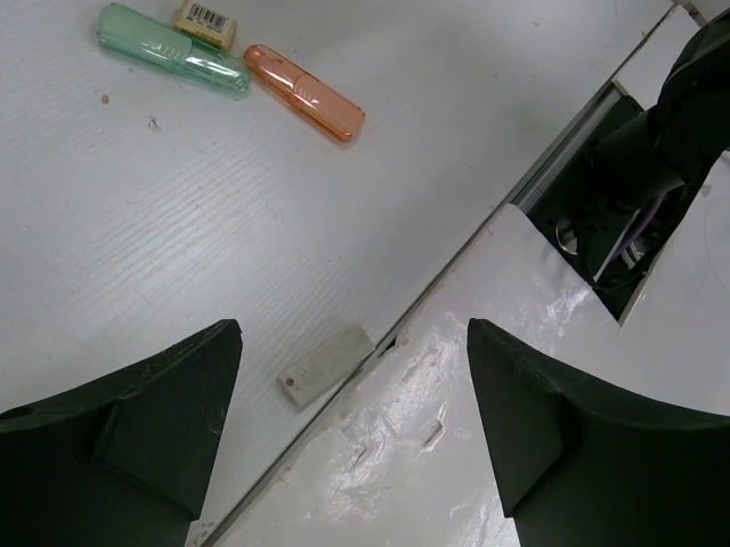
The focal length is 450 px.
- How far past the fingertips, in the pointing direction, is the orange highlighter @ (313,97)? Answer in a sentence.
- Moving straight along its axis, the tool tip reaches the level of the orange highlighter @ (313,97) after 18.6 cm.
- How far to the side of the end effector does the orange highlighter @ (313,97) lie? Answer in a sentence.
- To line the gripper up with the orange highlighter @ (313,97), it needs to move 2.8 cm to the left.
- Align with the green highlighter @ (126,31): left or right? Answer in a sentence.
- The lateral correction needed for the green highlighter @ (126,31) is to the left.
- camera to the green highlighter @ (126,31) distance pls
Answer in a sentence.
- The camera depth at the green highlighter @ (126,31) is 24.7 cm.
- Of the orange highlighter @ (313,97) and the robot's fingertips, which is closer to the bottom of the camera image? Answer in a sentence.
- The robot's fingertips are nearer the bottom of the camera image than the orange highlighter @ (313,97).
